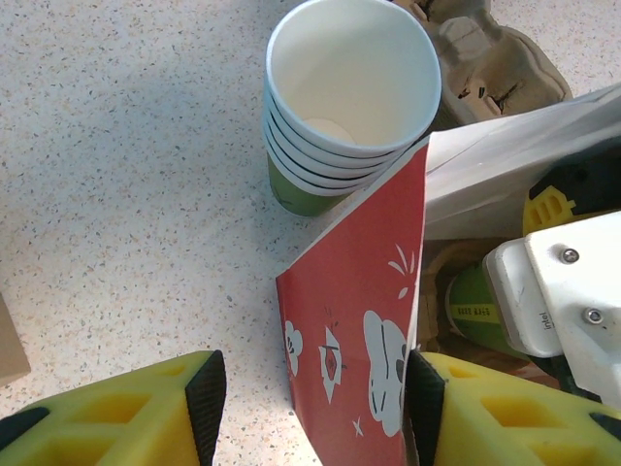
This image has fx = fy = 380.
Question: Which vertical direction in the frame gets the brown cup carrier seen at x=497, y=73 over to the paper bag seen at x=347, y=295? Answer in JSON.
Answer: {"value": "down"}

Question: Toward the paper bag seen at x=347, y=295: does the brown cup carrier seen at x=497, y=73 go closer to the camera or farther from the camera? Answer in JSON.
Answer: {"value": "closer"}

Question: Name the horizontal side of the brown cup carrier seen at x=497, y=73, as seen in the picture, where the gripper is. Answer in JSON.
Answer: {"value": "left"}

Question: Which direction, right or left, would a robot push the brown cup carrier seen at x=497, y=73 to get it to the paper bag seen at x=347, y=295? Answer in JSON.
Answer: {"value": "left"}

